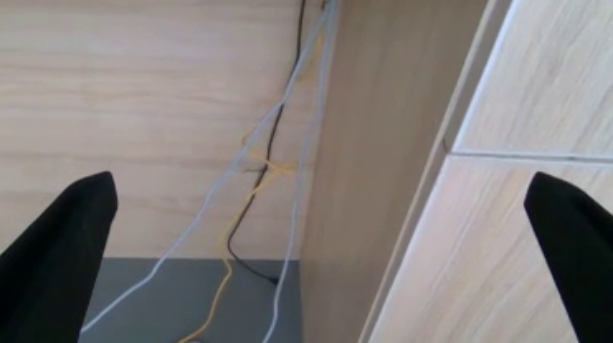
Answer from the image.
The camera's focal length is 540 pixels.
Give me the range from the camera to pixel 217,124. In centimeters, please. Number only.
106.2
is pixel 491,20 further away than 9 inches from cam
yes
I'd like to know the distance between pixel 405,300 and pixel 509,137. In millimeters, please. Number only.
230
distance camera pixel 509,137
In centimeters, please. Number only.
42.9
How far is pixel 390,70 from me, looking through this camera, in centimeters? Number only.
60.4
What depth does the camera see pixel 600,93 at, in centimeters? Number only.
39.7
